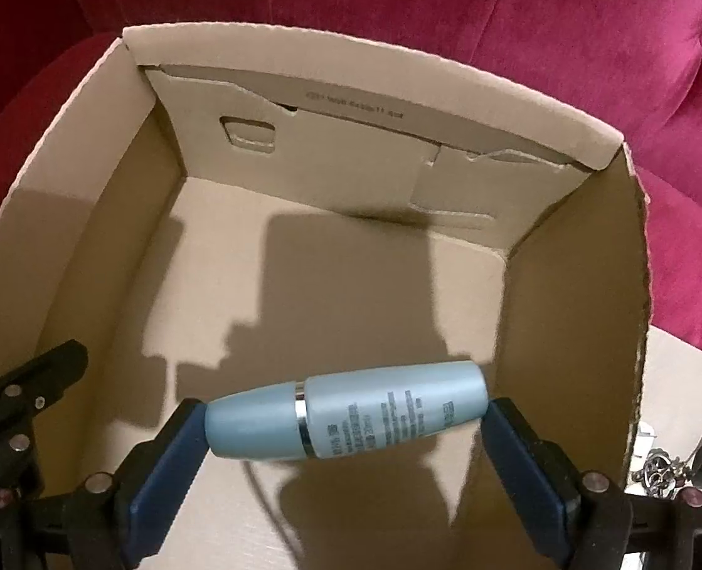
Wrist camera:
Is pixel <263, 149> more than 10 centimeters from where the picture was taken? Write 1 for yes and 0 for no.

1

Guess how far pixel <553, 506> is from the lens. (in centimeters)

6 centimeters, roughly.

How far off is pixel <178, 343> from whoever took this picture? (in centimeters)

Roughly 19 centimeters.

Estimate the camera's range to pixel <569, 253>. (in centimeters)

15 centimeters or so.

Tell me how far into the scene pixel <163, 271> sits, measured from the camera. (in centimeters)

Estimated at 20 centimeters.

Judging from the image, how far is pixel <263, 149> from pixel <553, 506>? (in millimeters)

Just about 192 millimeters.

